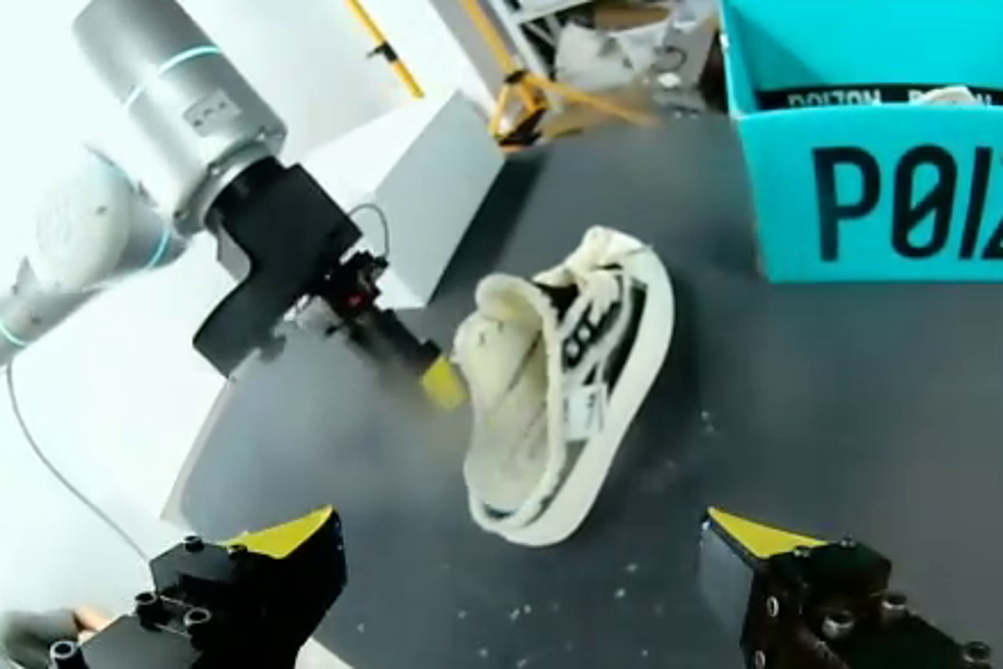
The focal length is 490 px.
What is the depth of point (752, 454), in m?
0.29
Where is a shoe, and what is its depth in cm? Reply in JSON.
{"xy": [559, 351], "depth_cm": 28.9}
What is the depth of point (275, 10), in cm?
139.7
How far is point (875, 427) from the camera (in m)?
0.25
